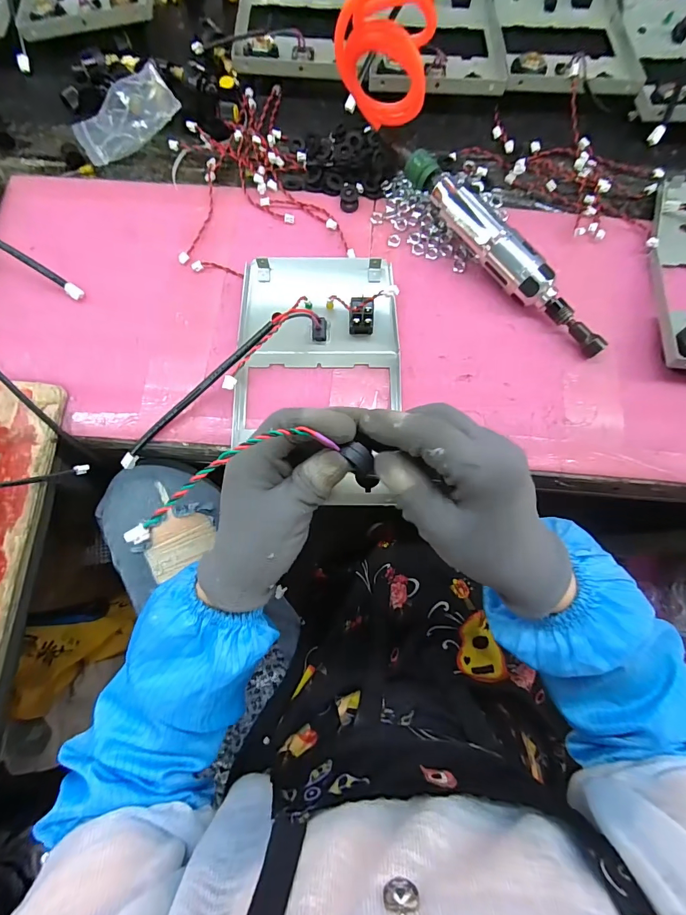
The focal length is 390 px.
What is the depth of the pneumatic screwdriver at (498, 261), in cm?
36.8
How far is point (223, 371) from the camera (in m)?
0.34
